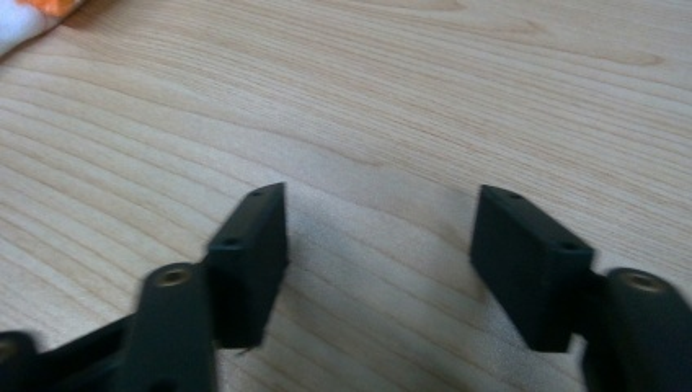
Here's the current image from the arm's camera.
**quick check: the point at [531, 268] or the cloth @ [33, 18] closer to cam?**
the point at [531, 268]

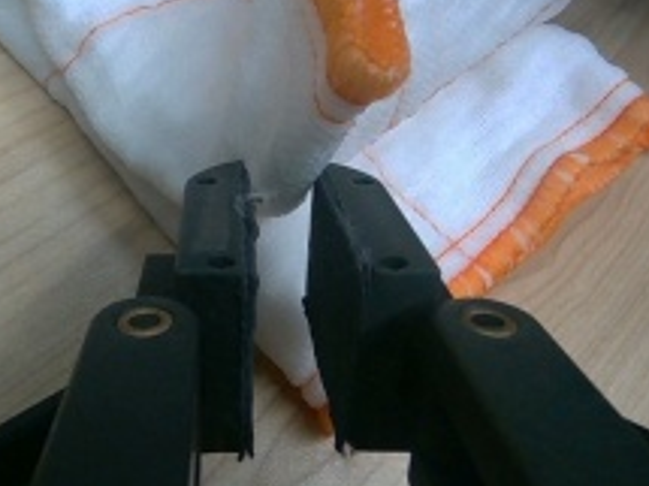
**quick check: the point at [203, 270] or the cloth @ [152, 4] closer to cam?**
the point at [203, 270]

